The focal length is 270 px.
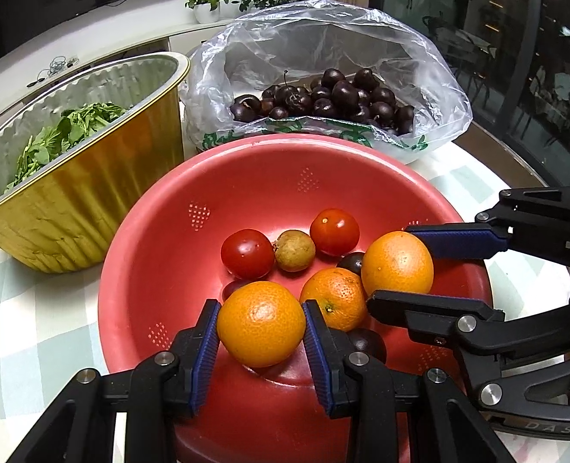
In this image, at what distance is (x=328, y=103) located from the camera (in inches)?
9.60

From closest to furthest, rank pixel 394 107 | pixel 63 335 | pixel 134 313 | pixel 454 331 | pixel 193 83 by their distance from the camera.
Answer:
pixel 454 331, pixel 134 313, pixel 63 335, pixel 193 83, pixel 394 107

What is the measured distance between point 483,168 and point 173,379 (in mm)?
396

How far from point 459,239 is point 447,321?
0.050 metres

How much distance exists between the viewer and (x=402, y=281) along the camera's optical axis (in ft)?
0.357

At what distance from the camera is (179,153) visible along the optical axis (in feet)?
0.630

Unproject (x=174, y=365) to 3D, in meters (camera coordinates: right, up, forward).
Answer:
(-0.033, -0.041, 0.069)

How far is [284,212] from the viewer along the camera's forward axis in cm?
18.7

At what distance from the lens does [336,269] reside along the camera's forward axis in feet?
0.453

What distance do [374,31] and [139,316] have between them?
0.949 ft

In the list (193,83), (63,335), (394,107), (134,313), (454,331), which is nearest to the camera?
(454,331)

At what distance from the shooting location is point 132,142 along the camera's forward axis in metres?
0.129

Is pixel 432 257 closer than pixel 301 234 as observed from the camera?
Yes

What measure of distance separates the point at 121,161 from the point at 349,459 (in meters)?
0.168

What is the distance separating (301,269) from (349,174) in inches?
2.75

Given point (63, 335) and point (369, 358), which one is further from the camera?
point (63, 335)

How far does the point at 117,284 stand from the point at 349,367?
0.099 metres

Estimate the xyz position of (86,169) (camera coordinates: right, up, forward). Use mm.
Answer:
(-102, 34, 108)

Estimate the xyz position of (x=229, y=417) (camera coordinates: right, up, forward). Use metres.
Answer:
(-0.022, -0.080, 0.092)

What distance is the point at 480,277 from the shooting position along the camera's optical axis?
0.110 meters

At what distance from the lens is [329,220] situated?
16.3 cm

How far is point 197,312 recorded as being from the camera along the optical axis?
0.142 metres
